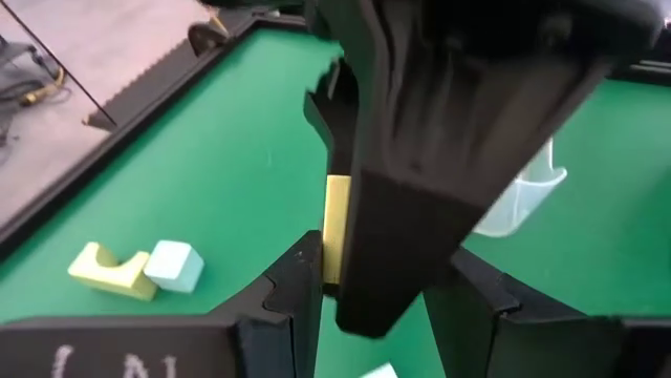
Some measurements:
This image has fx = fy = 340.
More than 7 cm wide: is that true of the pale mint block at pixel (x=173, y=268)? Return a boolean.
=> false
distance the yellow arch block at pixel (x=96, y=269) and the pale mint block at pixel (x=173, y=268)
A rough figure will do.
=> 6 cm
